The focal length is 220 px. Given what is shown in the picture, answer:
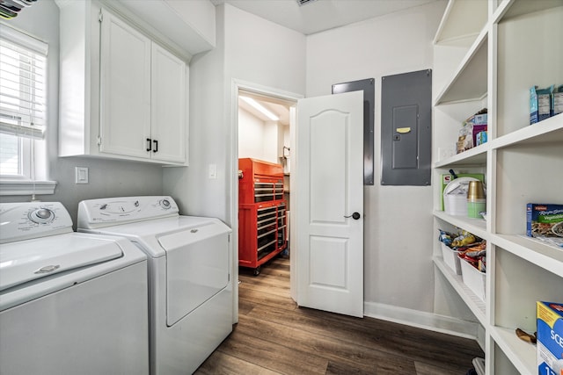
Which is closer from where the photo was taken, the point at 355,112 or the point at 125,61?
the point at 125,61

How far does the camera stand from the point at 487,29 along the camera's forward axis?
93cm

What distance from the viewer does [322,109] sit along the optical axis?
2.14m

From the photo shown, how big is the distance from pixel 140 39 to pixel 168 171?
1096mm

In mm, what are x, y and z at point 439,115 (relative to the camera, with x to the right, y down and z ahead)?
(1349, -616, 1884)

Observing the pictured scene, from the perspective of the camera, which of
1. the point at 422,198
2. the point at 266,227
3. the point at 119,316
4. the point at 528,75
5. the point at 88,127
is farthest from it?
the point at 266,227

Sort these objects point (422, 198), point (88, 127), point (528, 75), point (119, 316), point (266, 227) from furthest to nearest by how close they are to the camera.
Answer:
point (266, 227), point (422, 198), point (88, 127), point (119, 316), point (528, 75)

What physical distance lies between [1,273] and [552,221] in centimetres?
193

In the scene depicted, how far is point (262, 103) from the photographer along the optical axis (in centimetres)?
388

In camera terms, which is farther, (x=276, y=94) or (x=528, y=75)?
(x=276, y=94)

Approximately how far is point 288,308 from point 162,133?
201 centimetres

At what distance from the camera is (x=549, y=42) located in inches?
32.4

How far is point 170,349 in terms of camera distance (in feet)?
4.11

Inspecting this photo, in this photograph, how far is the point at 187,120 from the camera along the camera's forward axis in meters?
2.06

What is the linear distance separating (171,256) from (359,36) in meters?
2.48

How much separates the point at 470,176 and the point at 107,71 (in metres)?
2.68

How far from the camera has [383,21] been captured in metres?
2.05

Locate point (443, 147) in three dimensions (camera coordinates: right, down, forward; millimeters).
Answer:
(1374, -343, 1866)

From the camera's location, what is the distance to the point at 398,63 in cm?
202

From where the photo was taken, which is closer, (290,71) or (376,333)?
(376,333)

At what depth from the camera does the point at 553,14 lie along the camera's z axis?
0.82m

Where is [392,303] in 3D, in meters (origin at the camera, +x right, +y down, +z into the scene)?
(1.03, 1.07, 2.04)

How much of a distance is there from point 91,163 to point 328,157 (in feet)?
6.30
